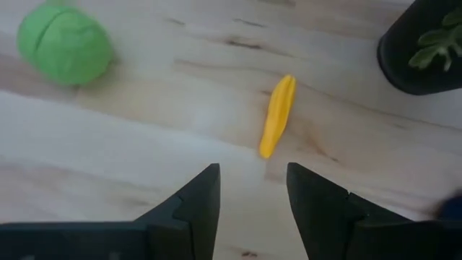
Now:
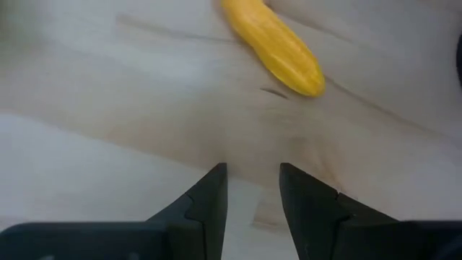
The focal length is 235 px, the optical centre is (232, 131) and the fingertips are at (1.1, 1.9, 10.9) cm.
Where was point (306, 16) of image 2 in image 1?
[279, 49]
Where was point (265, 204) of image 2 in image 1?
[273, 165]
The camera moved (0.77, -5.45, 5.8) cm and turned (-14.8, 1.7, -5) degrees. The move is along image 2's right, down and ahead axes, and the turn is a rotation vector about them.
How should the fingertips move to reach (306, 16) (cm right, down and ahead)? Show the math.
In image 1: (279, 49)
Lens distortion: small
Without the rotation = (279, 49) rotated by (14.8, -1.7, 5) degrees = (288, -22)
Shift in y = -22 - 16 = -38 px
Pixels from centre = -22 - 131 = -153 px
Depth = (focal length * move down - pixels from centre * move ahead) / shift = (235 * (-5.45) - (-153) * 5.8) / (-38) = (-1280.75 - (-887.4)) / (-38) = -393.35 / (-38) = 10.4 cm
Right of the camera = (x - centre x) * depth / focal length = (306 - 232) * 10.4 / 235 = 3.3 cm
Down from the camera = (y - centre y) * depth / focal length = (16 - 131) * 10.4 / 235 = -5.1 cm
From the fingertips = (right, down, depth) - fingertips = (3.3, -5.1, 10.4) - (1.1, 1.9, 10.9) = (2.2, -7.0, -0.5) cm
If I closed now, would that point be between the fingertips? no
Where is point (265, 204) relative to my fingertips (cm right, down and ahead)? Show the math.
In image 1: (273, 165)
Lens distortion: small
Without the rotation = (273, 165) rotated by (14.8, -1.7, 5) degrees = (265, 107)
Shift in y = 107 - 204 = -97 px
Pixels from centre = 107 - 131 = -24 px
Depth = (focal length * move down - pixels from centre * move ahead) / shift = (235 * (-5.45) - (-24) * 5.8) / (-97) = (-1280.75 - (-139.2)) / (-97) = -1141.55 / (-97) = 11.8 cm
Right of the camera = (x - centre x) * depth / focal length = (265 - 232) * 11.8 / 235 = 1.7 cm
Down from the camera = (y - centre y) * depth / focal length = (204 - 131) * 11.8 / 235 = 3.7 cm
From the fingertips = (right, down, depth) - fingertips = (1.7, 3.7, 11.8) - (1.1, 1.9, 10.9) = (0.6, 1.8, 0.9) cm
If I closed now, would that point be between the fingertips? no
